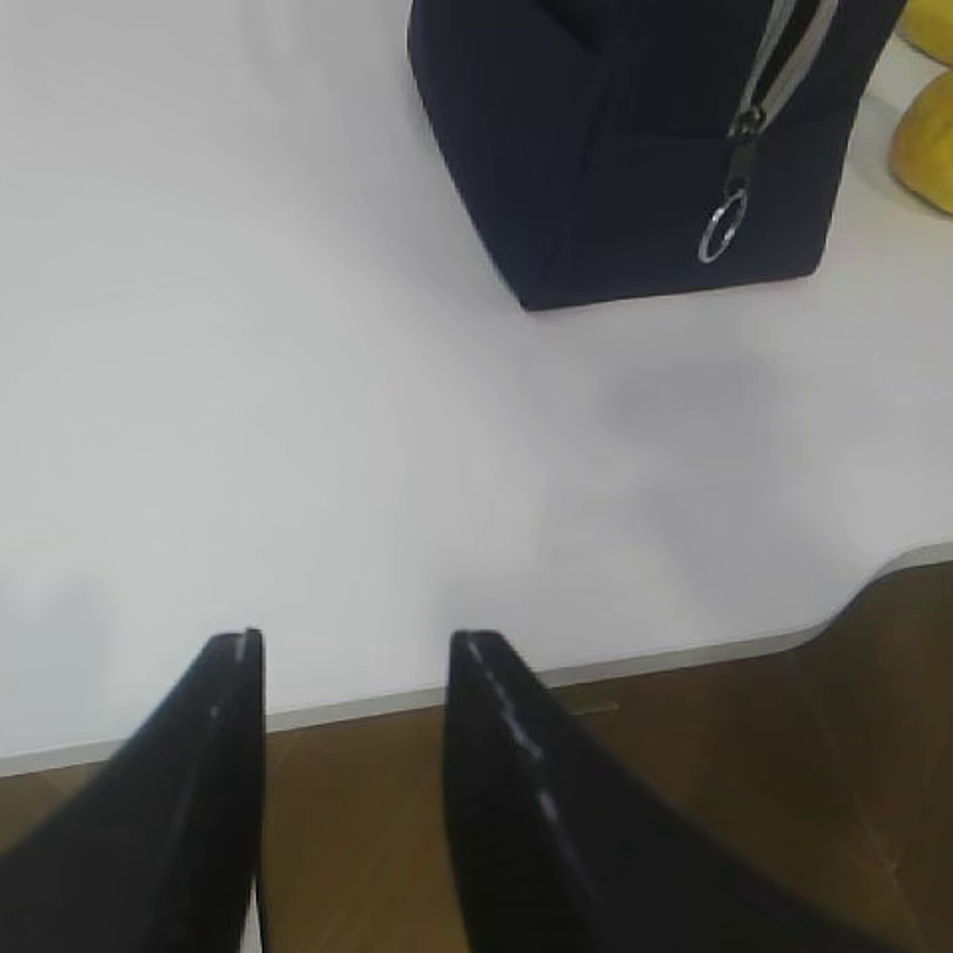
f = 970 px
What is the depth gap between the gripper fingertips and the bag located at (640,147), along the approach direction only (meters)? 0.290 meters
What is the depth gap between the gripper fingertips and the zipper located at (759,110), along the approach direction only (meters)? 0.290 meters
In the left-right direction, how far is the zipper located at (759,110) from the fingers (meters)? 0.154 meters right
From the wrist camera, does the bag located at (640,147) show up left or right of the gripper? right
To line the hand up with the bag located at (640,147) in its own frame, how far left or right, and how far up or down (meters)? 0.111 meters right, then 0.044 meters up
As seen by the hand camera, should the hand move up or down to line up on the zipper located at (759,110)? up
